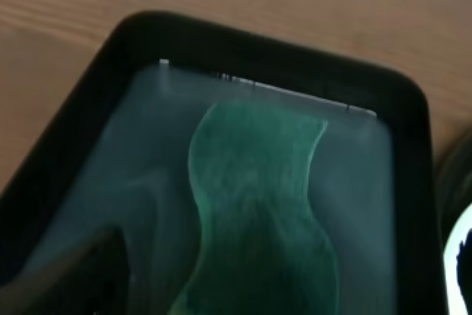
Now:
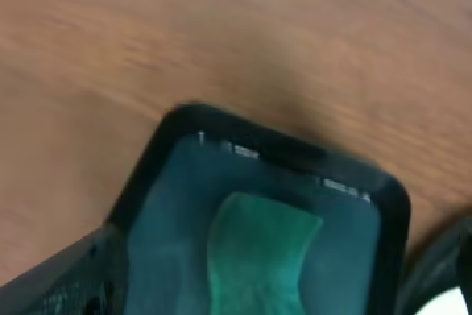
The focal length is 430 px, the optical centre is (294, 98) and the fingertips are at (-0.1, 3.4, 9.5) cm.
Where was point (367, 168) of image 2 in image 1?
[368, 67]
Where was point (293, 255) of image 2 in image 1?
[297, 161]
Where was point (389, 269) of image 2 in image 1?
[418, 174]
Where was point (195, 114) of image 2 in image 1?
[153, 25]
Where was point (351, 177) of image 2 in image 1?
[350, 89]
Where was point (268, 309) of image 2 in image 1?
[277, 221]
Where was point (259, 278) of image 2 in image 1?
[259, 185]
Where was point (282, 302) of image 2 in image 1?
[293, 216]
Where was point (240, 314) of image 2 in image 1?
[241, 229]
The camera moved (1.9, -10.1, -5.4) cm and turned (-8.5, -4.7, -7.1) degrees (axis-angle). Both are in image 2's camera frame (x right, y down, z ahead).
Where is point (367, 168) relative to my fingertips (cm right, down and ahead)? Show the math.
In image 1: (368, 67)
Lens distortion: small
Corrected for the turn = (368, 67) rotated by (8.5, 4.7, 7.1) degrees = (414, 13)
Shift in y = 13 - 168 = -155 px
Pixels from centre = 13 - 98 = -85 px
Depth = (focal length · move down - pixels from centre · move ahead) / shift = (430 · (-10.1) - (-85) · (-5.4)) / (-155) = (-4343 - 459) / (-155) = -4802 / (-155) = 31.0 cm
Right of the camera = (x - centre x) · depth / focal length = (367 - 294) · 31.0 / 430 = 5.3 cm
Down from the camera = (y - centre y) · depth / focal length = (168 - 98) · 31.0 / 430 = 5.0 cm
From the fingertips = (right, down, depth) - fingertips = (5.3, 5.0, 31.0) - (-0.1, 3.4, 9.5) = (5.4, 1.6, 21.5) cm
Between the fingers? no
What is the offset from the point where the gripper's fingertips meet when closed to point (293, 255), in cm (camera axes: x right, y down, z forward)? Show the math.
In image 1: (297, 161)
Lens distortion: small
Corrected for the turn = (297, 161) rotated by (8.5, 4.7, 7.1) degrees = (328, 99)
Shift in y = 99 - 255 = -156 px
Pixels from centre = 99 - 98 = 1 px
Depth = (focal length · move down - pixels from centre · move ahead) / shift = (430 · (-10.1) - 1 · (-5.4)) / (-156) = (-4343 - (-5.4)) / (-156) = -4337.6 / (-156) = 27.8 cm
Right of the camera = (x - centre x) · depth / focal length = (293 - 294) · 27.8 / 430 = -0.1 cm
Down from the camera = (y - centre y) · depth / focal length = (255 - 98) · 27.8 / 430 = 10.2 cm
From the fingertips = (right, down, depth) - fingertips = (-0.1, 10.2, 27.8) - (-0.1, 3.4, 9.5) = (0.0, 6.8, 18.3) cm
Between the fingers? no
